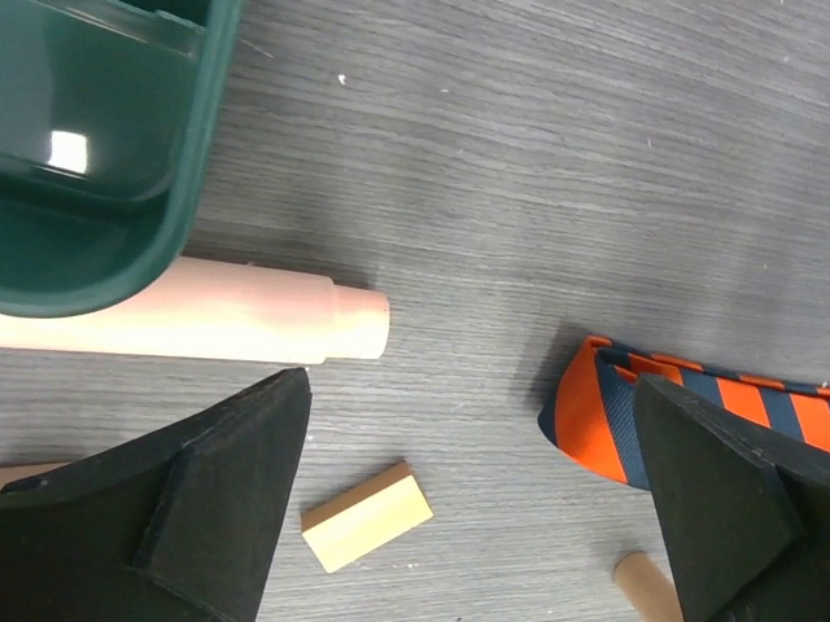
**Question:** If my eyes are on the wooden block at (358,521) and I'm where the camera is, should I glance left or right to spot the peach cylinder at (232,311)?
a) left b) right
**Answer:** a

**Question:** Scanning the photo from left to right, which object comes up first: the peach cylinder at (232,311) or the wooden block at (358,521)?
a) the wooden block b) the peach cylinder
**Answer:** b

